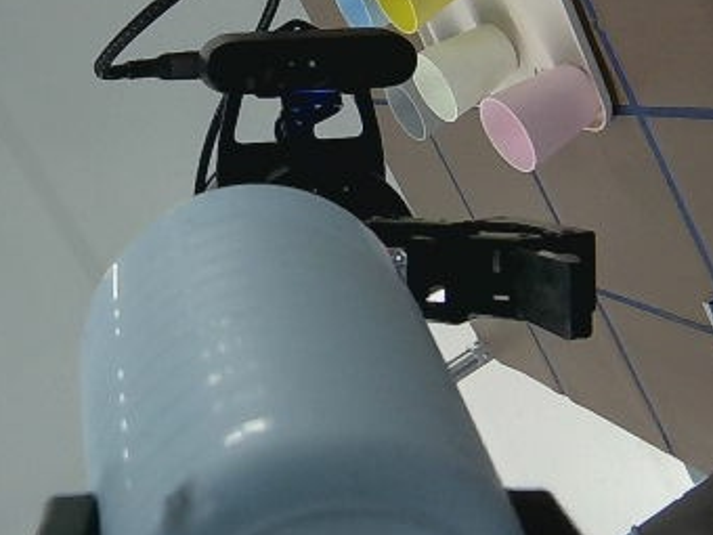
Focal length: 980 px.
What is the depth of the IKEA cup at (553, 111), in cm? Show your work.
Actual span ≈ 10.2 cm
Edges: (491, 143), (596, 90)
Span in pixels = √((596 - 491)² + (143 - 90)²) = 118 px
Depth = focal length × actual span / span in pixels = 980 × 10.2 / 118 = 84.7 cm
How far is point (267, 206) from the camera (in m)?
0.178
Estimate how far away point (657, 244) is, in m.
0.912
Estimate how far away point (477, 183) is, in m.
1.240
